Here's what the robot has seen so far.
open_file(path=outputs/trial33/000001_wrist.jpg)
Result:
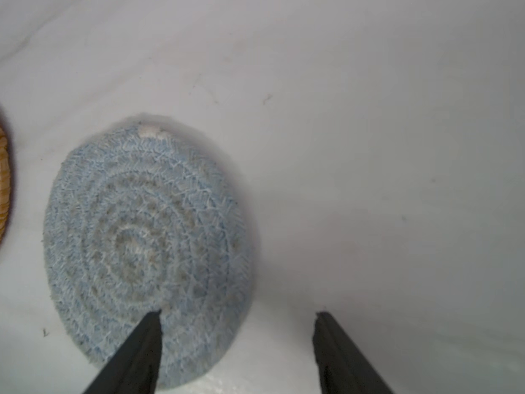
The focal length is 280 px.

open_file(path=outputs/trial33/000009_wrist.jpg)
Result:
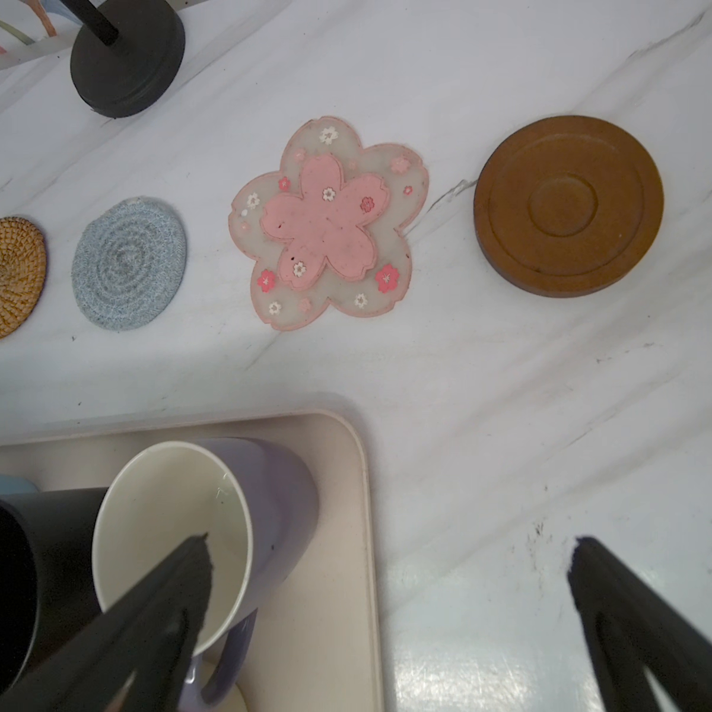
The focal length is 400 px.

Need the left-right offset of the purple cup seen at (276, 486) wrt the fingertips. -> For the purple cup seen at (276, 486): 5.5 cm to the left.
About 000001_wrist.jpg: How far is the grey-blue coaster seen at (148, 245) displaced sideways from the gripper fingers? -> About 3.5 cm to the left, I think.
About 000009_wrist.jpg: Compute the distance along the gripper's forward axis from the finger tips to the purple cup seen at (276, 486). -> About 9.1 cm along the axis.
